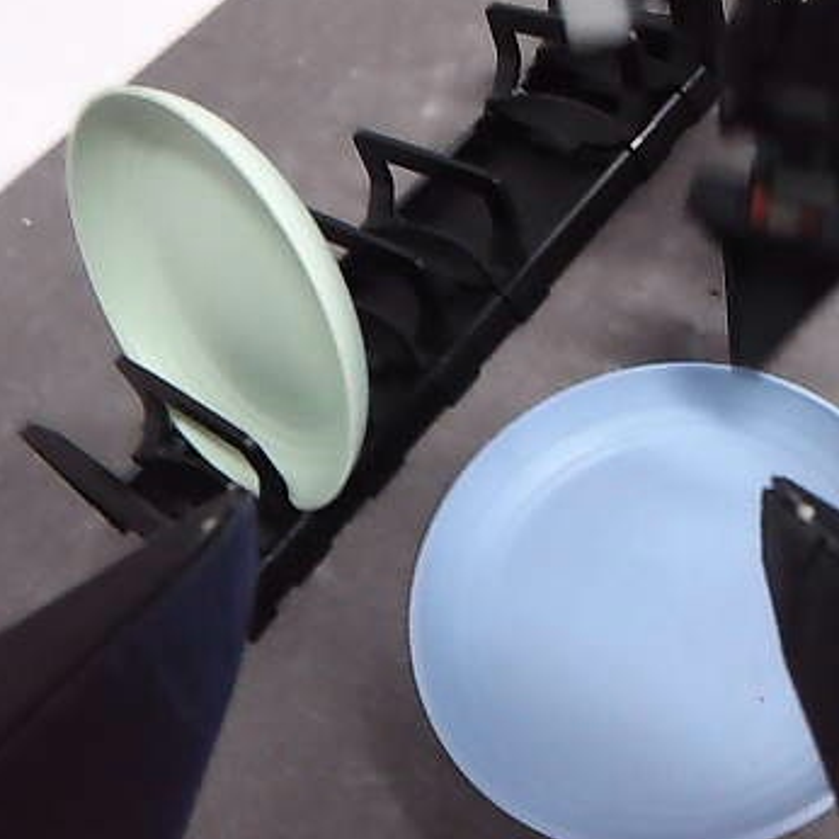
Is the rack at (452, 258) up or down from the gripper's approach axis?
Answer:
down
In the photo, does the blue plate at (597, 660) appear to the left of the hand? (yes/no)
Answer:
no
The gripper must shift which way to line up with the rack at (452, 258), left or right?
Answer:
left
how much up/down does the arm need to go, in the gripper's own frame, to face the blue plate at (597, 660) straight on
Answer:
down: 8.2in
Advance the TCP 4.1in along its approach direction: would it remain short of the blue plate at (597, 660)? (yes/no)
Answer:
yes
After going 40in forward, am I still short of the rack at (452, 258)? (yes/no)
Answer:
no
